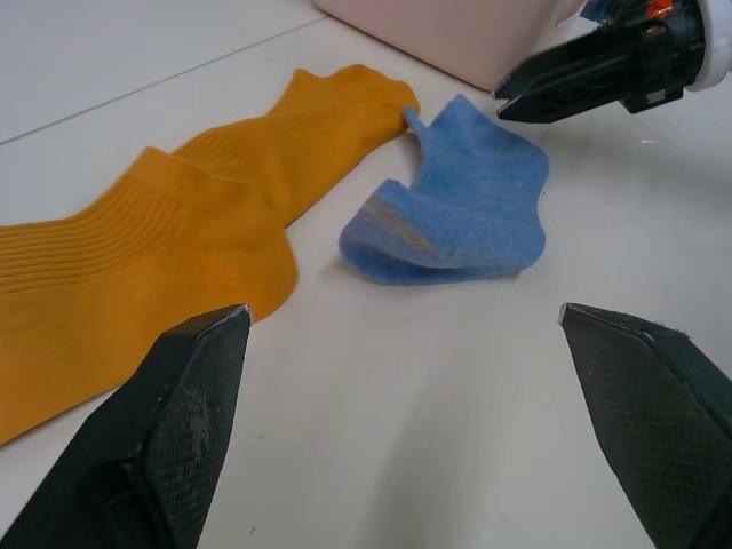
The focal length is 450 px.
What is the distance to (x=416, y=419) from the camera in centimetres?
17.3

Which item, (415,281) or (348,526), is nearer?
(348,526)

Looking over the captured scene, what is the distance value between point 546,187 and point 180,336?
0.898ft

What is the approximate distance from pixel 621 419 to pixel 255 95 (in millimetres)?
287

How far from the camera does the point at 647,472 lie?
0.07m

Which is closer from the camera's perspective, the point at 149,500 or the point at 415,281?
the point at 149,500

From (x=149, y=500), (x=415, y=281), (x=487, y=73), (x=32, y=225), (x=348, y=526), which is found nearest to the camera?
(x=149, y=500)

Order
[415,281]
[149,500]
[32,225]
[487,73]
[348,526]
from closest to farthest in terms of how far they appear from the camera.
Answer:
[149,500], [348,526], [32,225], [415,281], [487,73]

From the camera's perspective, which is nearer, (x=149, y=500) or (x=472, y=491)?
(x=149, y=500)

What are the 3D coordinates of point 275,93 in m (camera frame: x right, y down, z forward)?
(-0.061, -0.122, 0.304)

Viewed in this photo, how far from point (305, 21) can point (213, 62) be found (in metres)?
0.12

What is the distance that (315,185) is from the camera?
24.7cm

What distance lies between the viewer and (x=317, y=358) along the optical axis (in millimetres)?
183

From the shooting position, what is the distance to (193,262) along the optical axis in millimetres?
188

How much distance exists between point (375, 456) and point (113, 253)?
0.13 m

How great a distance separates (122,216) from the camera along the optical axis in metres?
0.19

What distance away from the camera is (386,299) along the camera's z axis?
20.9cm

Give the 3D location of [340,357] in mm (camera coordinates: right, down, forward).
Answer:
(-10, 34, 185)

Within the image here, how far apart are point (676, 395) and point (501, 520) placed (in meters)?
0.11

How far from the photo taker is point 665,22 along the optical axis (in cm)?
23.6

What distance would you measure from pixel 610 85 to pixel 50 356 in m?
0.30

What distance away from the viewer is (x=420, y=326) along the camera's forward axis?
0.20 metres

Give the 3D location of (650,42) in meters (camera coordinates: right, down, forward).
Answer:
(0.154, -0.124, 0.239)
